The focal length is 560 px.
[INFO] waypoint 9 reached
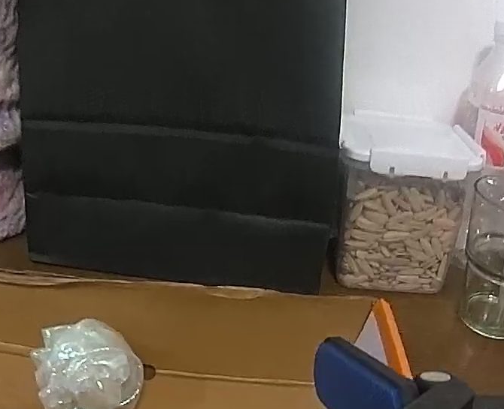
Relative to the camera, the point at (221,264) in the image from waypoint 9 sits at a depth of 459 mm.
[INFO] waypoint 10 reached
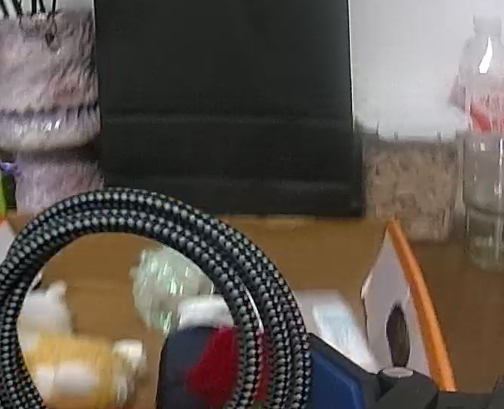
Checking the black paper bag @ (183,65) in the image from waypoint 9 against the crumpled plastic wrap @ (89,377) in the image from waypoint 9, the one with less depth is the crumpled plastic wrap.
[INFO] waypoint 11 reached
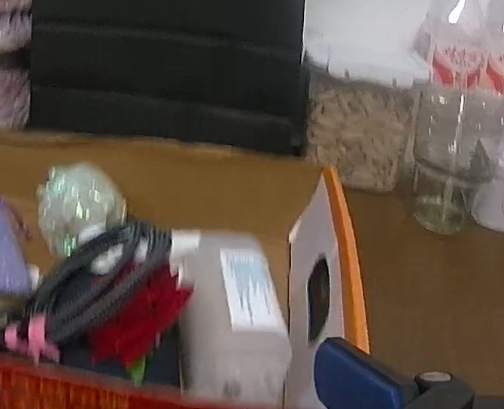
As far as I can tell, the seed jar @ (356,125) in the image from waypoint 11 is 508 mm from the camera.
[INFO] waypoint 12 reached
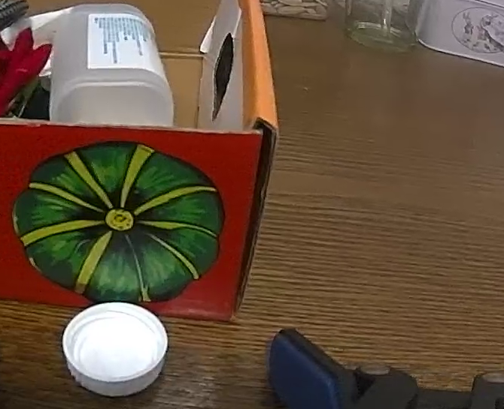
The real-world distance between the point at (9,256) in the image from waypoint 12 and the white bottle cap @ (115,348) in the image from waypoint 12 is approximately 44 mm.
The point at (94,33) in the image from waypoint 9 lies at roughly 402 mm from the camera.
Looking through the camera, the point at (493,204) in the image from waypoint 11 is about 498 mm away.
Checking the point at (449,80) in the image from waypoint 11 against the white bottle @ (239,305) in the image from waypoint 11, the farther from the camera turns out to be the point at (449,80) in the image from waypoint 11.
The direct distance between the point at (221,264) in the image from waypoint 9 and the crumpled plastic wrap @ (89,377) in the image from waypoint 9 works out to 191 mm.
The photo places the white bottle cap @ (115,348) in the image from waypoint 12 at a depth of 155 mm.
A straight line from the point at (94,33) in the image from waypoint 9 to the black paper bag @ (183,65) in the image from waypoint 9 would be 74 mm long.
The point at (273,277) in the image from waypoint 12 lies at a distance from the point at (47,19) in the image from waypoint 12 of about 142 mm.
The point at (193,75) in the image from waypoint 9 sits 407 mm from the camera.
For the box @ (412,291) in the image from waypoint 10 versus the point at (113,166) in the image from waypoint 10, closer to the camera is the box @ (412,291) in the image from waypoint 10.
